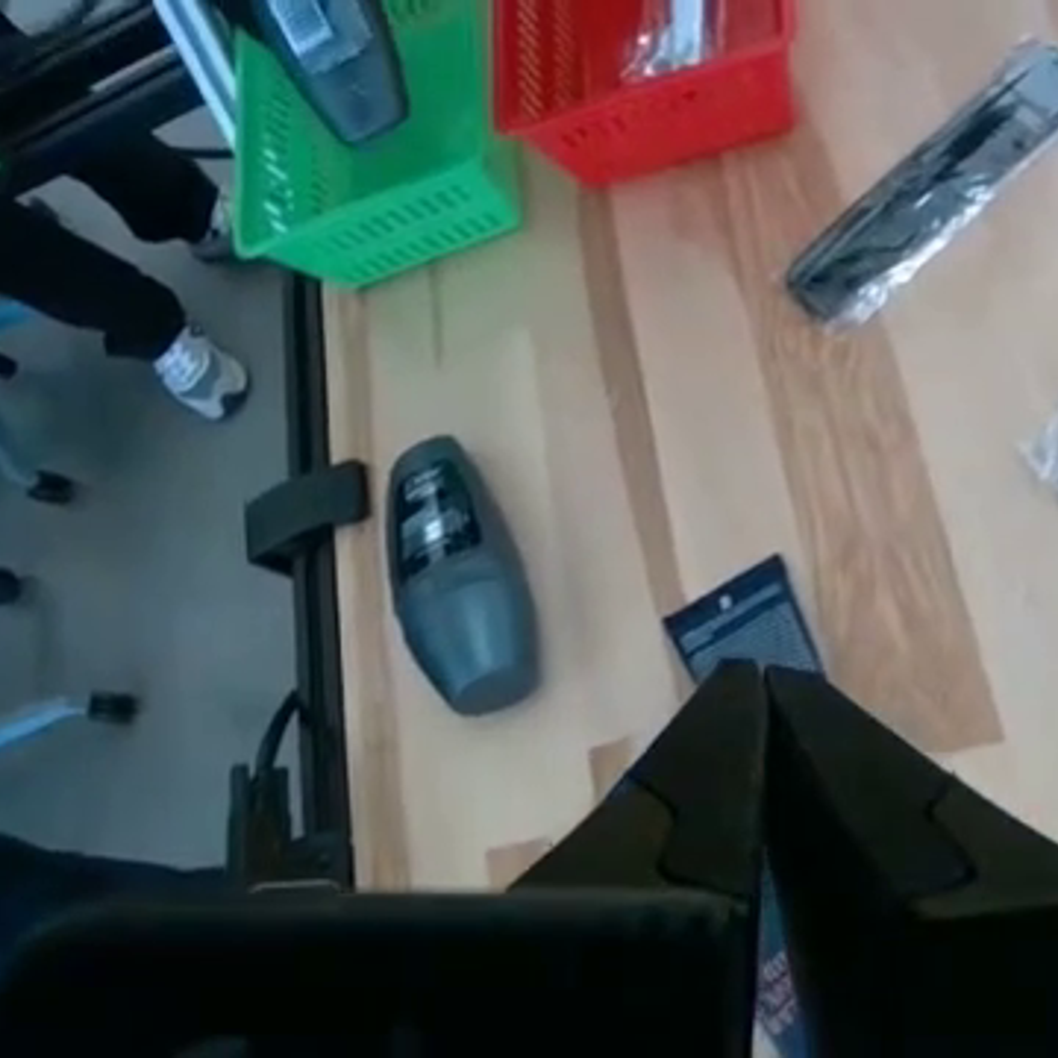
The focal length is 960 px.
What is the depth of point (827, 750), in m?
0.080
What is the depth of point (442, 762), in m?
0.344
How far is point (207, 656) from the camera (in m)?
1.439
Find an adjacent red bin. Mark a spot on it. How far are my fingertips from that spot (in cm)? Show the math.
Where the fingertips would meet: pixel (764, 696), depth ≈ 10.9 cm
Adjacent red bin: pixel (621, 130), depth ≈ 34.8 cm
Ahead = object depth − fingertip depth = 34.8 − 10.9 = 23.9 cm
Right of the fingertips ≈ -2.9 cm
Down from the fingertips ≈ -16.6 cm
Distance = √(ahead² + right² + down²) = √(23.9² + (-2.9)² + (-16.6)²) = 29.2 cm
